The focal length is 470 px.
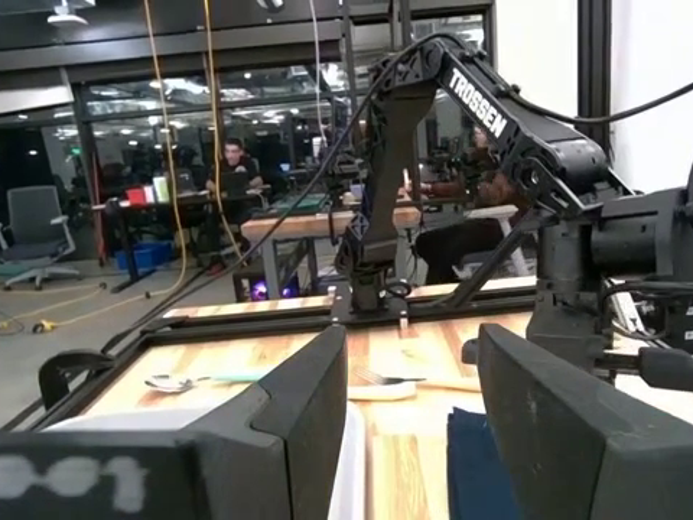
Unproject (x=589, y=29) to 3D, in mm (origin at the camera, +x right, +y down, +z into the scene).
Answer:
(327, -310, 608)

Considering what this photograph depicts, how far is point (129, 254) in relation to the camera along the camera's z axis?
164.65 inches

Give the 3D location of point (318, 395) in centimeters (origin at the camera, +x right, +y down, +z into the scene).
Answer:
(-0.4, 2.1, 7.3)

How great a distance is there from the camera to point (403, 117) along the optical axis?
58.3cm

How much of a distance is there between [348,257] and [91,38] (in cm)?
404.7

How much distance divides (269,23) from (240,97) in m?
0.641

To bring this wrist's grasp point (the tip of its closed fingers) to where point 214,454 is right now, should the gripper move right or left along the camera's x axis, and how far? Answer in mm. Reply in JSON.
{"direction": "left", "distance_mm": 27}

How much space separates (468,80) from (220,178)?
145.53 inches

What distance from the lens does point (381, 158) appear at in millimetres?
617

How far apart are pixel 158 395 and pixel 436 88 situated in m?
0.509

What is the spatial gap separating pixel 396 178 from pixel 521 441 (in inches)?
22.83

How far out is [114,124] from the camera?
417.6 cm

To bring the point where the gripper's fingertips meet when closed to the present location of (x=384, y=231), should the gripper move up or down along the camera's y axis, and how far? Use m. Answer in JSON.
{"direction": "up", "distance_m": 0.062}

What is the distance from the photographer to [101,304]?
3.909 meters

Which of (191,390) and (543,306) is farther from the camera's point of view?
(191,390)

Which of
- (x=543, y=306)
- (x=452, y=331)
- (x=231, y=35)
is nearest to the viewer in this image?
(x=543, y=306)

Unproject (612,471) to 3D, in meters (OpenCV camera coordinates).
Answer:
(0.033, 0.026, 0.055)

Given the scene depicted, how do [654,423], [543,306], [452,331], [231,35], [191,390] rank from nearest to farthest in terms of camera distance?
[654,423] → [543,306] → [191,390] → [452,331] → [231,35]

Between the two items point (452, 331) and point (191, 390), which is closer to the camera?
point (191, 390)

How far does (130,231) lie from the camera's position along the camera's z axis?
14.001 ft

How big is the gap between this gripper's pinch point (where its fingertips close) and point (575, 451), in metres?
0.049

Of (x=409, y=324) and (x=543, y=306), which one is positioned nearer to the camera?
(x=543, y=306)

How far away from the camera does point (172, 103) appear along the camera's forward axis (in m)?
4.045

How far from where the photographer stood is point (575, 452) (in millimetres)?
63

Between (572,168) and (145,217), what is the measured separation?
4339 millimetres

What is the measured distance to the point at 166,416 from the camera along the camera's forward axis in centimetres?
52.6

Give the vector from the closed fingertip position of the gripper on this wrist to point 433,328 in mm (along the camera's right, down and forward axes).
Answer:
(119, 86, 606)
